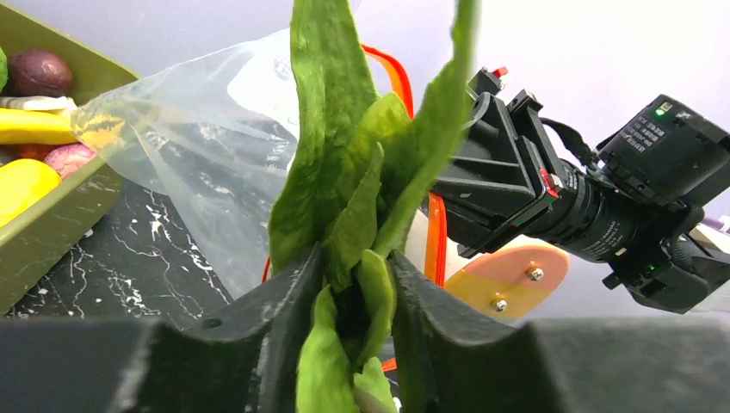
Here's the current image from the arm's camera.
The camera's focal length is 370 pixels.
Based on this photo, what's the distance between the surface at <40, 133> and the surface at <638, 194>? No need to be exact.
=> My estimate is 0.55 m.
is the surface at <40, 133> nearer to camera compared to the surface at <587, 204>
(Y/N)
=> N.
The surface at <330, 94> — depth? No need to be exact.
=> Close to 0.12 m.
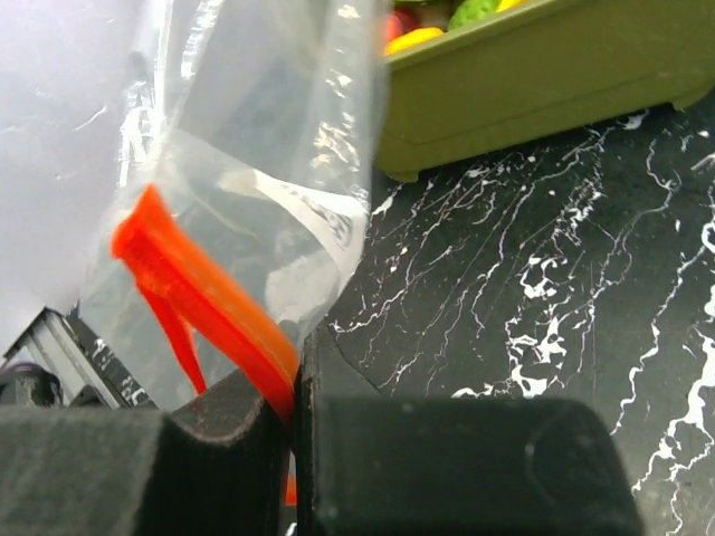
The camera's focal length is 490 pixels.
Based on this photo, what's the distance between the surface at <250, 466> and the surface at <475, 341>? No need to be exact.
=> My estimate is 0.37 m.
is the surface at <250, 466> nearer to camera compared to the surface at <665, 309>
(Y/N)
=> Y.
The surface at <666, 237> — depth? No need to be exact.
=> Close to 0.40 m.
